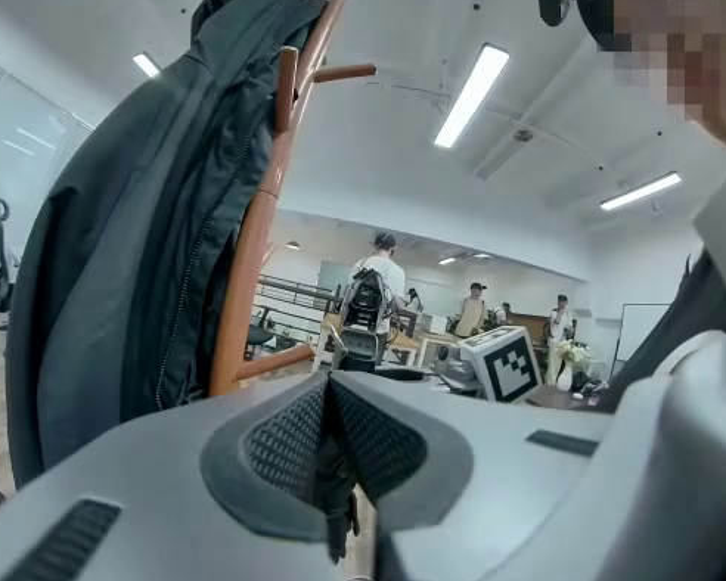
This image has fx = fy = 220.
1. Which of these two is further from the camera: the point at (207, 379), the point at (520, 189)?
the point at (520, 189)
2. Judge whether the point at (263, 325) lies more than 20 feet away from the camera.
no
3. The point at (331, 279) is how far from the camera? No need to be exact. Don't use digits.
fourteen feet
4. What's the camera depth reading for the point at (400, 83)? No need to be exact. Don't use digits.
seven feet
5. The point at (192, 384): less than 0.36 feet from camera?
no
